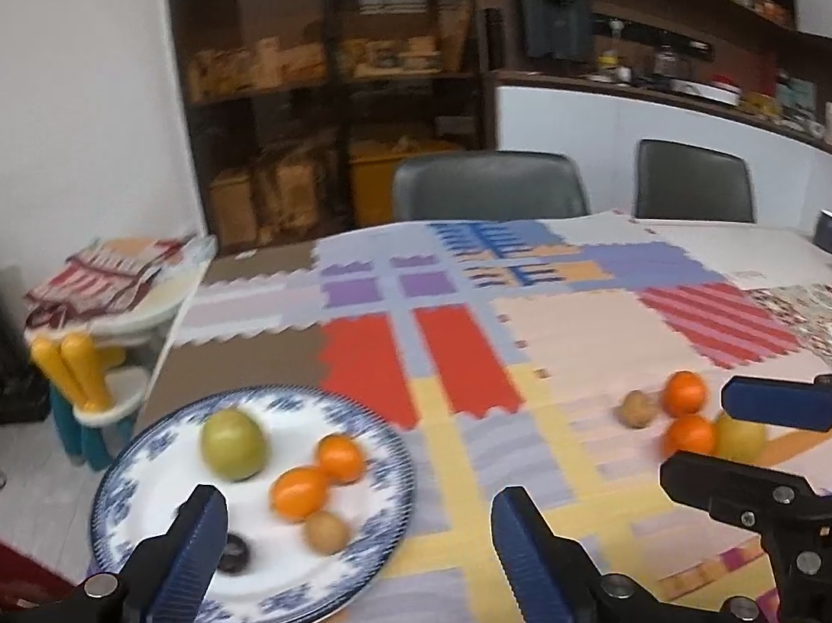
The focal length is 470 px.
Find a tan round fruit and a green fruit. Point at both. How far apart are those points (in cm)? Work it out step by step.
Tan round fruit: at (324, 530), depth ≈ 25.2 cm
Green fruit: at (234, 447), depth ≈ 29.4 cm
Offset across the image ≈ 7.2 cm
Depth offset = 29.4 − 25.2 = 4.2 cm
Straight-line distance = √(offset across the image² + depth offset²) = √(7.2² + 4.2²) = 8.3 cm
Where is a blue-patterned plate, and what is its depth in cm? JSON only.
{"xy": [289, 589], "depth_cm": 23.3}
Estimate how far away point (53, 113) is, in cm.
119.2
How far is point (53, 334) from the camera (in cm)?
107.1
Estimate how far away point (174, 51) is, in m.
0.944
